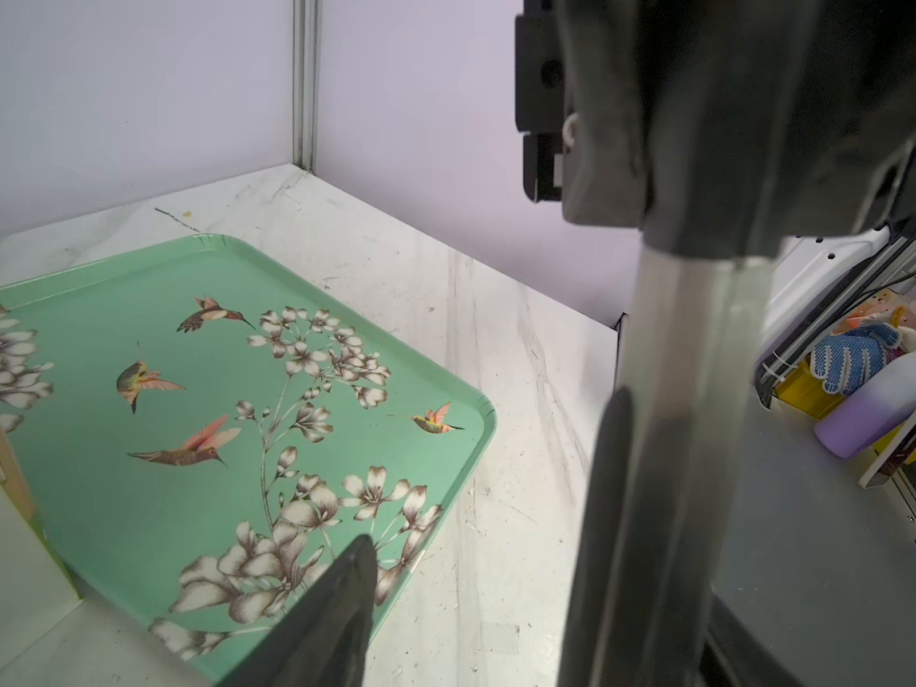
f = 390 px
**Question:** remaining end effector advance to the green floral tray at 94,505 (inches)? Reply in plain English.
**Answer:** Moving straight along its axis, the tool tip reaches the level of the green floral tray at 94,505 after 5.5 in.

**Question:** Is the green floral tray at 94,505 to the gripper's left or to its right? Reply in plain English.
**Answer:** To bring the tool in line with the green floral tray at 94,505, nudge it left.

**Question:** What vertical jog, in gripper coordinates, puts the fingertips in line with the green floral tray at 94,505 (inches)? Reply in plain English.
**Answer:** The up/down move of the end effector in its own frame that lines it up with the green floral tray at 94,505 is 5.4 in down.

